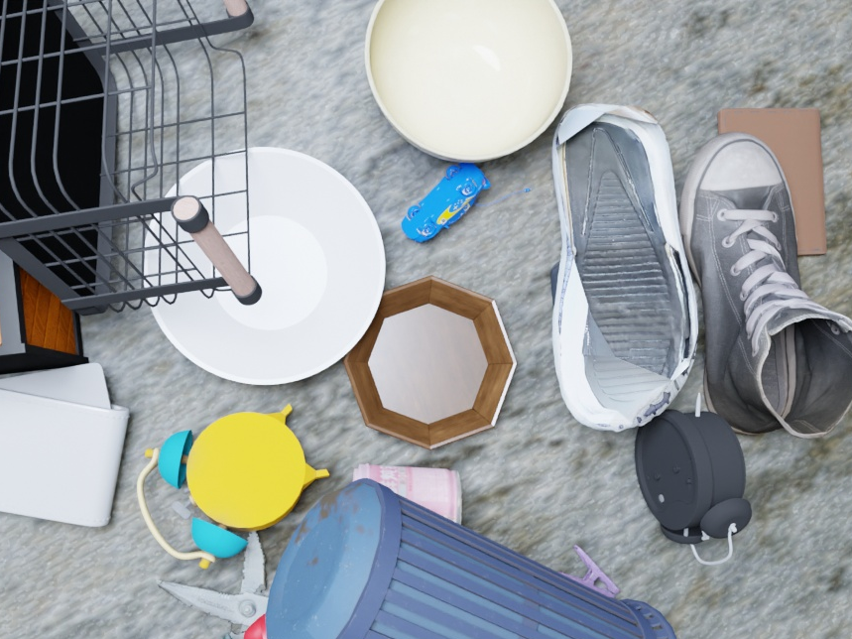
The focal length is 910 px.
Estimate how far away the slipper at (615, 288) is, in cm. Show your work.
Opposite edges: (623, 106), (621, 431)
Physical size across the line of sight ≈ 24.8 cm
Apparent size = sqrt((623 - 621)^2 + (431 - 106)^2) = 325 px
Distance = focal length * physical size / apparent size = 910 * 24.8 / 325 = 69.4 cm
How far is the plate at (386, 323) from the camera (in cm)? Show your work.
Opposite edges: (343, 360), (515, 360)
Physical size across the line of sight ≈ 13.1 cm
Apparent size = 515 - 343 = 172 px
Distance = focal length * physical size / apparent size = 910 * 13.1 / 172 = 69.3 cm
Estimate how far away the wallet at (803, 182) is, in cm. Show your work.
Opposite edges: (799, 108), (799, 255)
Physical size across the line of sight ≈ 11.9 cm
Apparent size = 255 - 108 = 147 px
Distance = focal length * physical size / apparent size = 910 * 11.9 / 147 = 73.7 cm
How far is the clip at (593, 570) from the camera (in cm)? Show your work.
Opposite edges: (566, 573), (614, 597)
Physical size across the line of sight ≈ 4.1 cm
Apparent size = sqrt((614 - 566)^2 + (597 - 573)^2) = 54 px
Distance = focal length * physical size / apparent size = 910 * 4.1 / 54 = 69.1 cm
